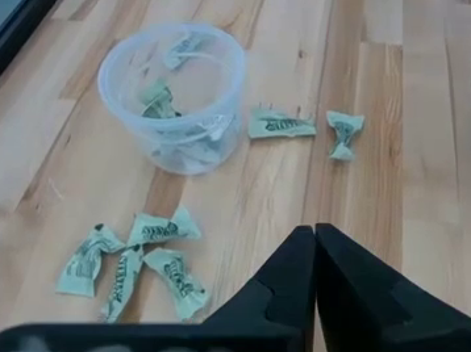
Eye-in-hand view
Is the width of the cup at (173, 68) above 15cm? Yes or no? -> No
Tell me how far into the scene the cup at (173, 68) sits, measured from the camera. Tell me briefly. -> 35.2cm from the camera.
